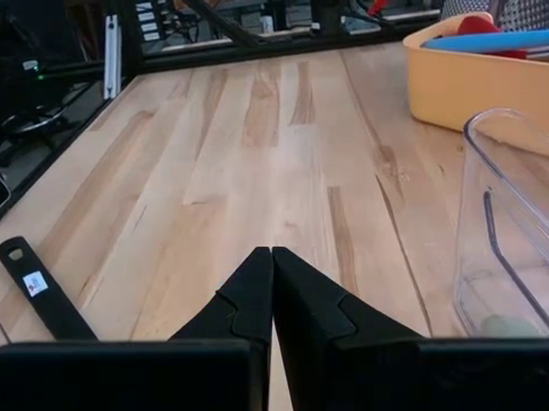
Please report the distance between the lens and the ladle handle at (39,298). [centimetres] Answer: Approx. 24.7 cm.
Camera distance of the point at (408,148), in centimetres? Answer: Approx. 36.8 cm.
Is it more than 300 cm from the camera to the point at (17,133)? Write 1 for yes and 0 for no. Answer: 0
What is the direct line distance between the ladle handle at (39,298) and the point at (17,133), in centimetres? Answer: Approx. 269.9 cm.
